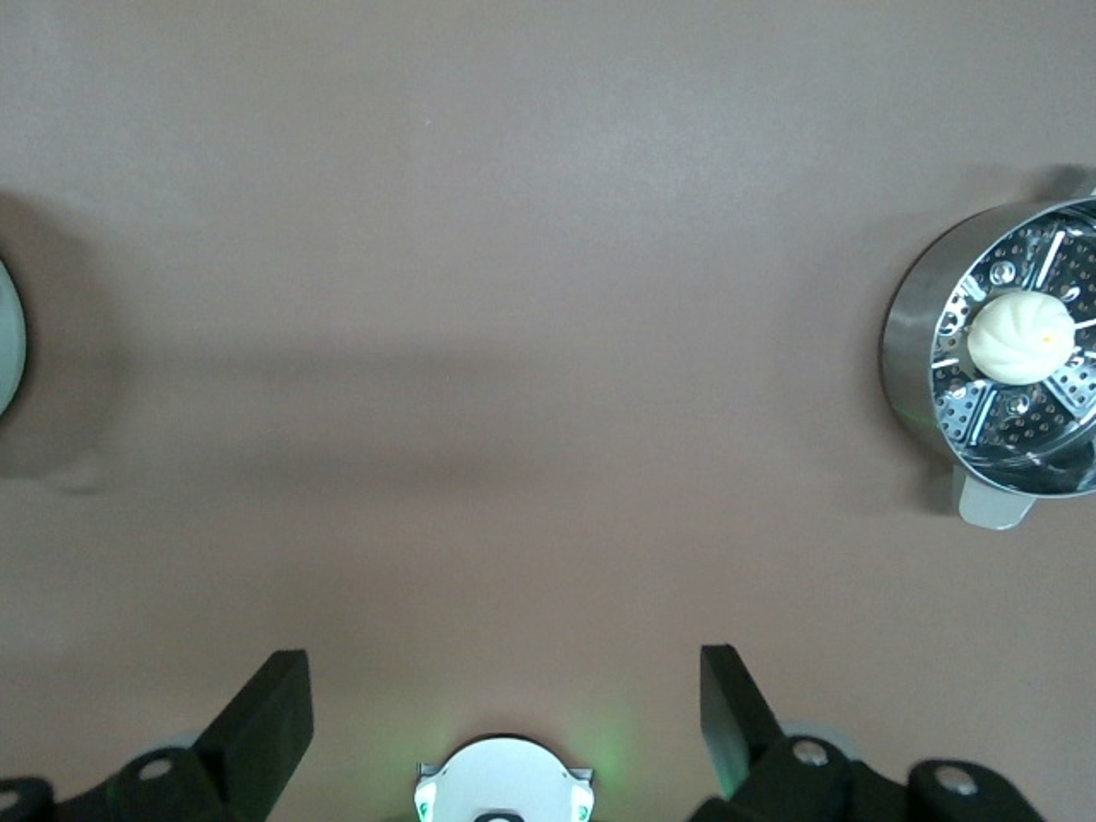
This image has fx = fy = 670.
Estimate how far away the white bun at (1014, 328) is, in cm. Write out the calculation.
Physical span ≈ 7.9 cm
Edges: (994, 298), (1047, 376)
Apparent span = sqrt((1047 - 994)^2 + (376 - 298)^2) = 94 px
Distance = focal length * physical span / apparent span = 670 * 7.9 / 94 = 56.3 cm
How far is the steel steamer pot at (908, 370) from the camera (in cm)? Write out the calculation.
Physical span ≈ 26.8 cm
Edges: (987, 211), (987, 528)
Apparent span = 528 - 211 = 317 px
Distance = focal length * physical span / apparent span = 670 * 26.8 / 317 = 56.6 cm
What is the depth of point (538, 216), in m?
0.56
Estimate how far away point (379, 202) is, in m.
0.55
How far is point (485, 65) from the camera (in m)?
0.53
